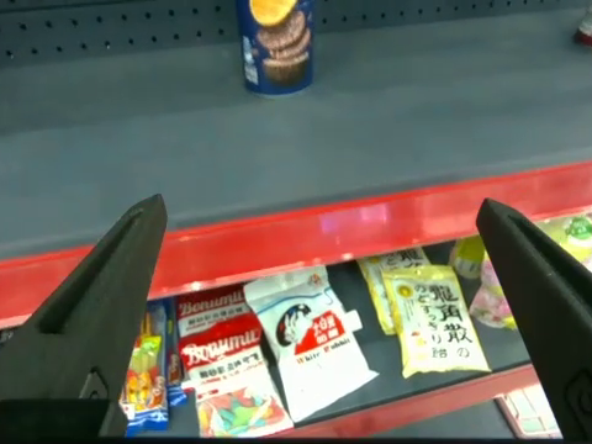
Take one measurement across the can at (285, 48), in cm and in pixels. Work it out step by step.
Physical size ≈ 6.1 cm
Edge pixels: (242, 48), (312, 48)
Size in pixels = 312 - 242 = 70 px
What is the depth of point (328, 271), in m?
0.740
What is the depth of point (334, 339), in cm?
61.1
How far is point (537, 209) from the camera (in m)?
0.291
